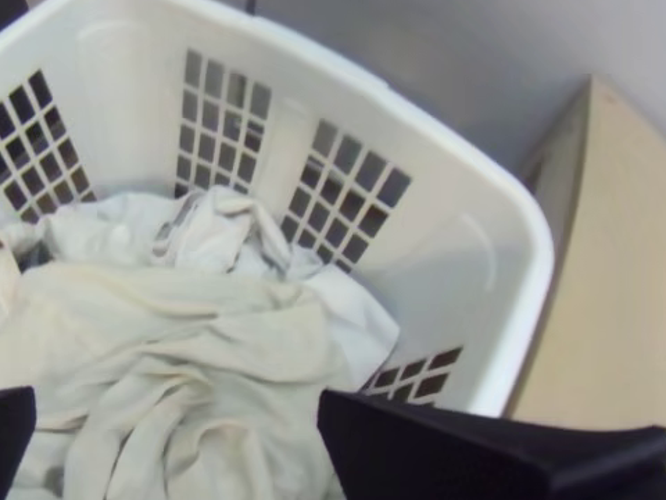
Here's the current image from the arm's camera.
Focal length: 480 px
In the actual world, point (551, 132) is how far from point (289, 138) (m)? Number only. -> 0.335
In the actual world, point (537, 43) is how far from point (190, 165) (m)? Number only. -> 0.396
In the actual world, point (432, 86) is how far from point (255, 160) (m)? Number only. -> 0.288
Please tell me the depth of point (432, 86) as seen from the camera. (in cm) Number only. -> 56.9
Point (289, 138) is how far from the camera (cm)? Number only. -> 36.5
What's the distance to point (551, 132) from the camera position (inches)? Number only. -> 20.1
